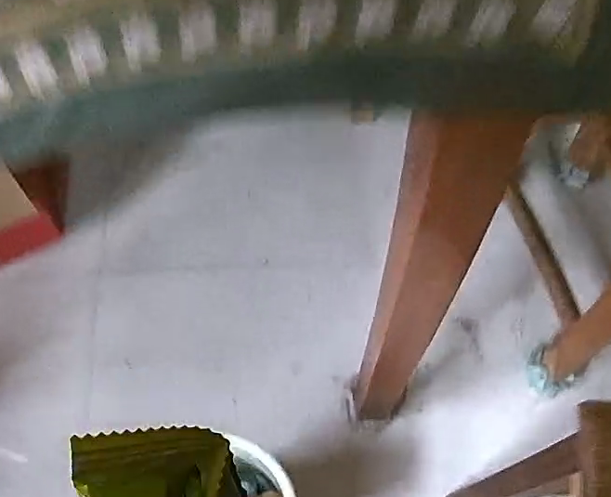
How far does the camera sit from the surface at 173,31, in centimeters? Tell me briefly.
From where the picture was taken, the surface at 173,31 is about 15.2 cm away.
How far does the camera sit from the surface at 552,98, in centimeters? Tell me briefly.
From where the picture was taken, the surface at 552,98 is about 18.1 cm away.
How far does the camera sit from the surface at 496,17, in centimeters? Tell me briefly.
From where the picture was taken, the surface at 496,17 is about 15.1 cm away.
